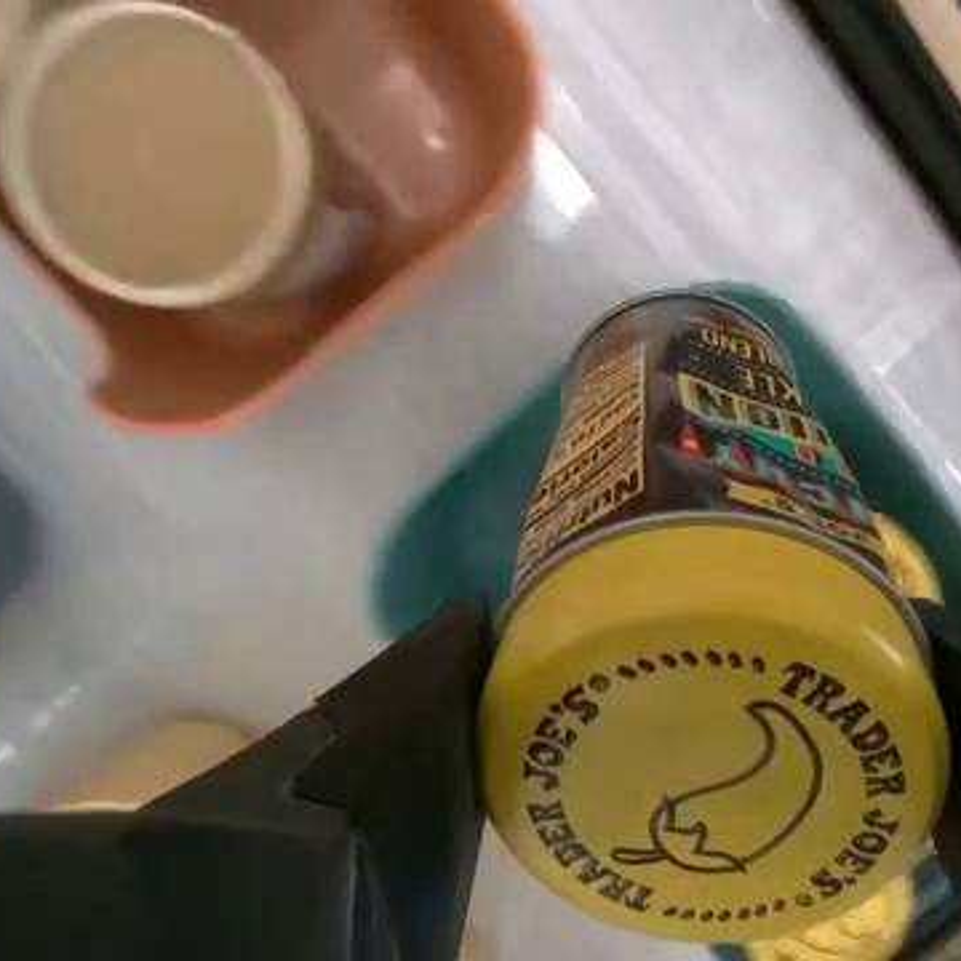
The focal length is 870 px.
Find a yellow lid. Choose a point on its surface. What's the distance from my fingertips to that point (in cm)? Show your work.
Where the fingertips would meet: at (693, 631), depth ≈ 10.9 cm
Yellow lid: at (711, 735), depth ≈ 8.1 cm
Forward = object depth - fingertip depth = 8.1 - 10.9 = -2.8 cm
Right of the fingertips ≈ -0.1 cm
Down from the fingertips ≈ 0.5 cm
Total distance = √(forward² + right² + down²) = √((-2.8)² + (-0.1)² + 0.5²) = 2.8 cm
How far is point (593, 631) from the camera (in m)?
0.08
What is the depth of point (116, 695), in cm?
31.3
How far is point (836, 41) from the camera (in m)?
0.29
